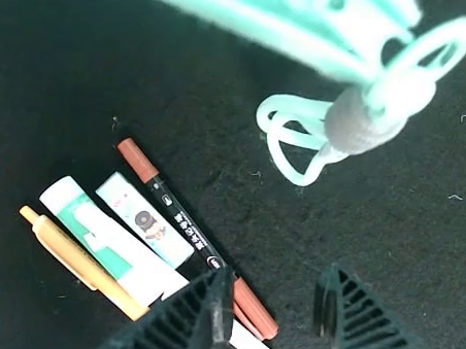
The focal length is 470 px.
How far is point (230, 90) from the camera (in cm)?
28.8
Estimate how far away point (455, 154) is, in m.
0.306
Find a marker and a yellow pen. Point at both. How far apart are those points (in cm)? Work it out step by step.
Marker: at (145, 170), depth ≈ 27.4 cm
Yellow pen: at (52, 237), depth ≈ 26.7 cm
Offset in the image plane ≈ 6.4 cm
Depth offset = 27.4 - 26.7 = 0.7 cm
Distance = √(offset in the image plane² + depth offset²) = √(6.4² + 0.7²) = 6.4 cm
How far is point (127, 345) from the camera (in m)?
0.100
